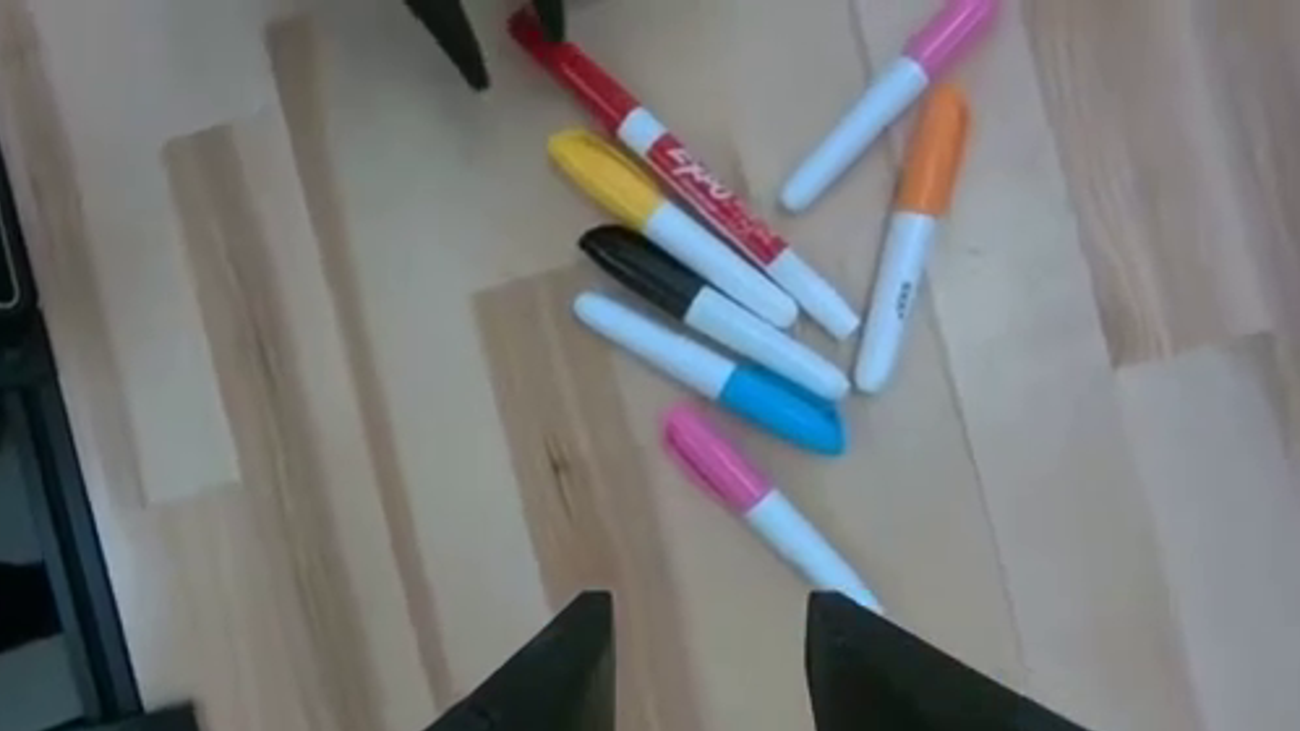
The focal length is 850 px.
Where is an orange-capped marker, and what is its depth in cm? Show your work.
Pixel: (943, 131)
Edge pixels: (867, 389), (956, 86)
Apparent size = √((956 - 867)² + (389 - 86)²) = 316 px
Actual size ≈ 8.8 cm
Depth = focal length × actual size / apparent size = 850 × 8.8 / 316 = 23.7 cm
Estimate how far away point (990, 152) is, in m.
0.24
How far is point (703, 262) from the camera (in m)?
0.24
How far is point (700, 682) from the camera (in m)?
0.26
